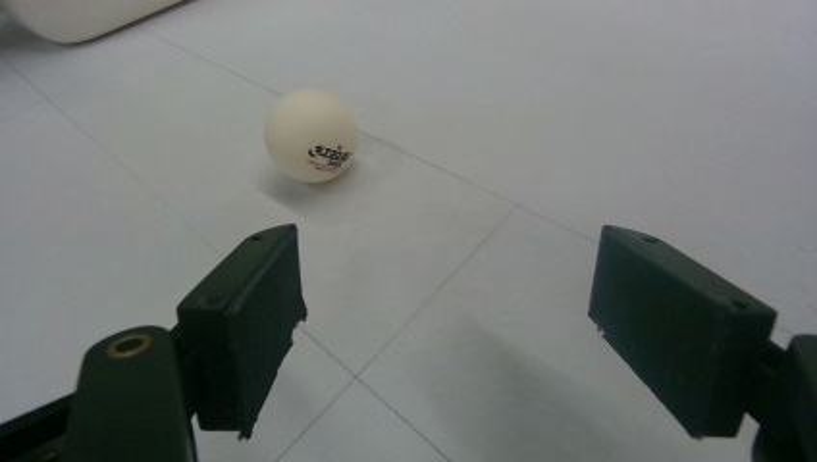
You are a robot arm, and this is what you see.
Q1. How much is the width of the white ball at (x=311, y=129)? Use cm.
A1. 3.6 centimetres

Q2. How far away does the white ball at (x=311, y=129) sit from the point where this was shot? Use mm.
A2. 167 millimetres

